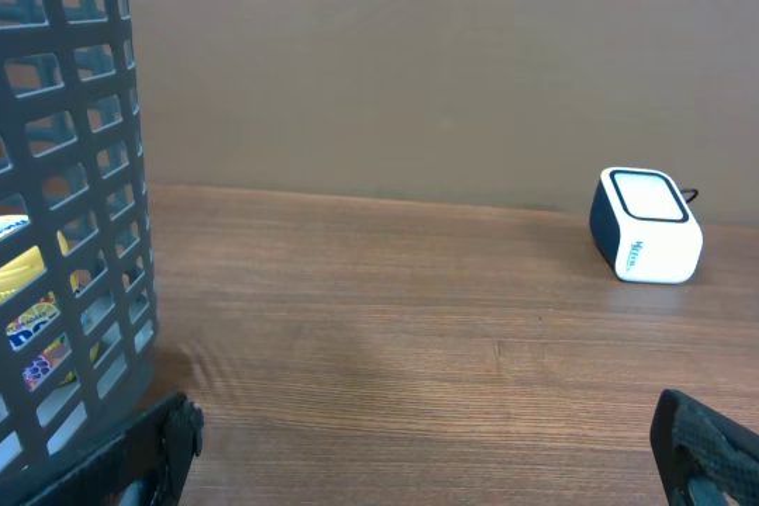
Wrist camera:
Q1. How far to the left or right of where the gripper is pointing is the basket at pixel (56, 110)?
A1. About 0.139 metres left.

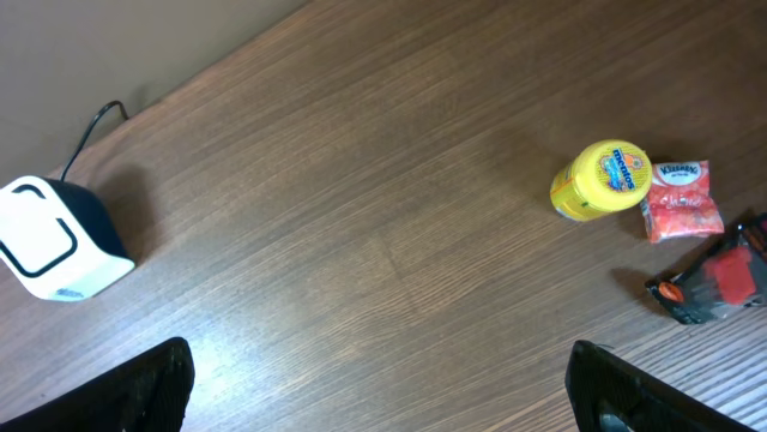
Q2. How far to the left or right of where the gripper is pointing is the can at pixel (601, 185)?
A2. About 0.173 metres right.

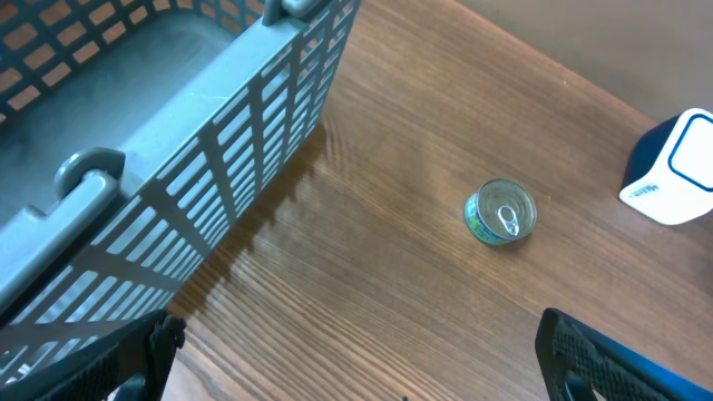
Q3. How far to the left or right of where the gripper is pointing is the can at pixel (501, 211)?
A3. About 0.167 metres right.

